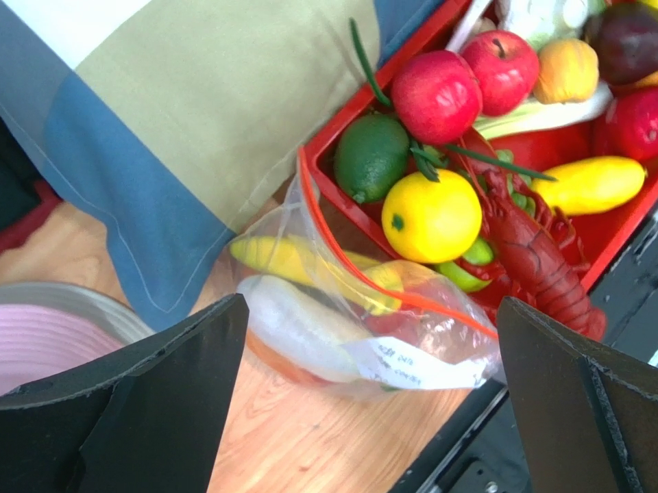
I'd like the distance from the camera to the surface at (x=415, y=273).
Its depth is about 0.295m.
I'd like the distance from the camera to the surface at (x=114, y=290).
Its depth is about 0.439m.
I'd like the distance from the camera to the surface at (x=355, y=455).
Its depth is about 0.465m.
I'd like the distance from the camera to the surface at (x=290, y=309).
Its depth is about 0.302m.
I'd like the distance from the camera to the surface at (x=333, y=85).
Its depth is about 0.369m.
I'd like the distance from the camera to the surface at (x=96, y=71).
Its depth is about 0.302m.
